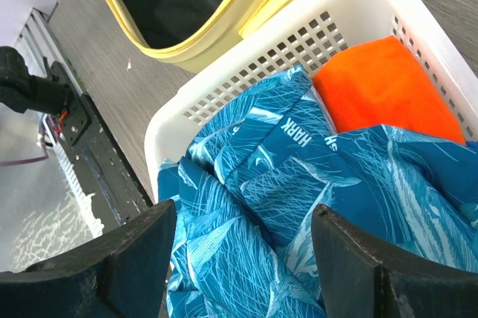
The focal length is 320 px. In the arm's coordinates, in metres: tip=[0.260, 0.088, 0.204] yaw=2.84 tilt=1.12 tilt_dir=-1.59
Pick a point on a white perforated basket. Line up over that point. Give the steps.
White perforated basket: pixel (334, 19)
Where the gripper would land: (288, 215)
Error right in the picture ≈ 0.023 m
Error up in the picture ≈ 0.158 m
Picture right, in the arm's axes = (cos(yaw), sin(yaw)) = (cos(2.84), sin(2.84)) = (-0.955, 0.297)
Picture up, in the arm's axes = (-sin(yaw), cos(yaw)) = (-0.297, -0.955)
Move = error right × picture right + error up × picture up = 0.023 × (-0.955, 0.297) + 0.158 × (-0.297, -0.955) = (-0.069, -0.144) m
Target = tip + move = (0.260, 0.088) + (-0.069, -0.144) = (0.191, -0.056) m
Distance to move = √((-0.069)² + (-0.144)²) = 0.160 m
Lined up already (within 0.02 m)? 0.160 ≥ 0.02, so no
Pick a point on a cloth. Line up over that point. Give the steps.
Cloth: pixel (375, 90)
Where the gripper would land: (288, 215)
Error right in the picture ≈ 0.053 m
Error up in the picture ≈ 0.080 m
Picture right, in the arm's axes = (cos(yaw), sin(yaw)) = (cos(2.84), sin(2.84)) = (-0.955, 0.297)
Picture up, in the arm's axes = (-sin(yaw), cos(yaw)) = (-0.297, -0.955)
Move = error right × picture right + error up × picture up = 0.053 × (-0.955, 0.297) + 0.080 × (-0.297, -0.955) = (-0.074, -0.061) m
Target = tip + move = (0.260, 0.088) + (-0.074, -0.061) = (0.186, 0.027) m
Distance to move = √((-0.074)² + (-0.061)²) = 0.096 m
Lined up already (within 0.02 m)? 0.096 ≥ 0.02, so no
